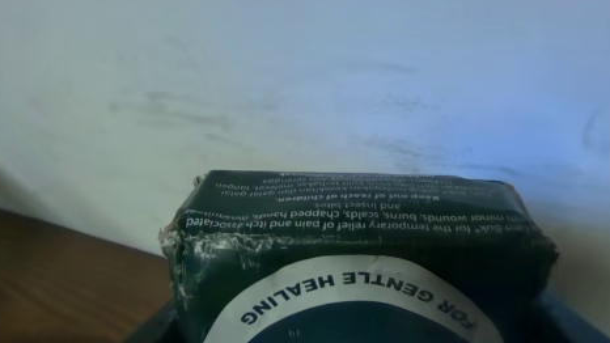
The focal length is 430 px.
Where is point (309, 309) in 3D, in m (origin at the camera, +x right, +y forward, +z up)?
(0.001, 0.067, -0.021)

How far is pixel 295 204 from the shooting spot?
0.242 ft

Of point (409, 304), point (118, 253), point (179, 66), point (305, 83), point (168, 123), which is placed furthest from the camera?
point (118, 253)

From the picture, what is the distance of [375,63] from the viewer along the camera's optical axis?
15.8 cm

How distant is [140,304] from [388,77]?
25.6 centimetres

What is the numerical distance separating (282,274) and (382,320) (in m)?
0.017

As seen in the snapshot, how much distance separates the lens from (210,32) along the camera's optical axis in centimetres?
18.4

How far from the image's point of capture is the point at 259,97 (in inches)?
7.66

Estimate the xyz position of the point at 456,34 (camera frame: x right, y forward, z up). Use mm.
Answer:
(51, 138, 46)

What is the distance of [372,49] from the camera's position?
155 millimetres

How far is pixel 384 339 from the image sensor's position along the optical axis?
6.7cm

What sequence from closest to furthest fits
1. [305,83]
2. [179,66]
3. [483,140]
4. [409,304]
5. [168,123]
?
[409,304]
[483,140]
[305,83]
[179,66]
[168,123]

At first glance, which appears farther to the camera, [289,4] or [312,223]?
[289,4]

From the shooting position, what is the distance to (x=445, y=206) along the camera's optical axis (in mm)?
71

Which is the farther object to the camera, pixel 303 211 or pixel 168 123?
pixel 168 123

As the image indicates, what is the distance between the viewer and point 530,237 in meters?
0.064

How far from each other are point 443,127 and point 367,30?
0.048 m

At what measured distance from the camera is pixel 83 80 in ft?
0.807

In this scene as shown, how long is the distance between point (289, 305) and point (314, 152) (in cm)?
13.8

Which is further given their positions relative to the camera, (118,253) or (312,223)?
(118,253)

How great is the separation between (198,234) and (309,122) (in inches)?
5.05

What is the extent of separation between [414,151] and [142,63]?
139mm

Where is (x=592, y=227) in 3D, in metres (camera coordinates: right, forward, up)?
(0.116, 0.162, -0.023)
